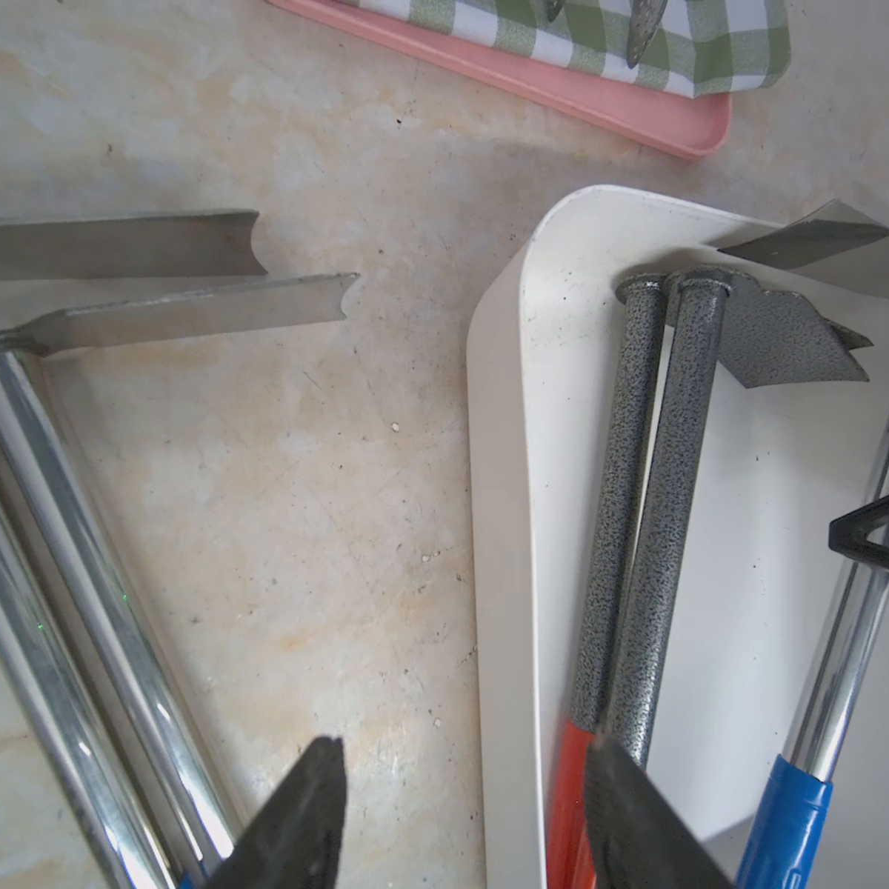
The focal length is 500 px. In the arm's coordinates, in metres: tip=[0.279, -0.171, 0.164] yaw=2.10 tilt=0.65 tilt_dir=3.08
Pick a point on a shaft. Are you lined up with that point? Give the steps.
Shaft: pixel (27, 430)
Where the gripper would land, going straight down: (319, 593)
Error right in the picture ≈ -0.105 m
Error up in the picture ≈ 0.065 m
Picture right, in the arm's axes = (cos(yaw), sin(yaw)) = (cos(2.10), sin(2.10)) = (-0.505, 0.863)
Picture up, in the arm's axes = (-sin(yaw), cos(yaw)) = (-0.863, -0.505)
Move = error right × picture right + error up × picture up = -0.105 × (-0.505, 0.863) + 0.065 × (-0.863, -0.505) = (-0.003, -0.123) m
New position = tip + move = (0.279, -0.171) + (-0.003, -0.123) = (0.276, -0.294) m
Length of the move = √((-0.003)² + (-0.123)²) = 0.123 m
Lined up (within 0.02 m)? 0.123 ≥ 0.02, so no
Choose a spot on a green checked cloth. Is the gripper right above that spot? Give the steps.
Green checked cloth: pixel (718, 47)
Where the gripper would land, going straight down: (319, 593)
Error right in the picture ≈ 0.236 m
Error up in the picture ≈ 0.304 m
Picture right, in the arm's axes = (cos(yaw), sin(yaw)) = (cos(2.10), sin(2.10)) = (-0.505, 0.863)
Picture up, in the arm's axes = (-sin(yaw), cos(yaw)) = (-0.863, -0.505)
Move = error right × picture right + error up × picture up = 0.236 × (-0.505, 0.863) + 0.304 × (-0.863, -0.505) = (-0.382, 0.050) m
New position = tip + move = (0.279, -0.171) + (-0.382, 0.050) = (-0.103, -0.121) m
Length of the move = √((-0.382)² + 0.050²) = 0.385 m
Lined up (within 0.02 m)? 0.385 ≥ 0.02, so no
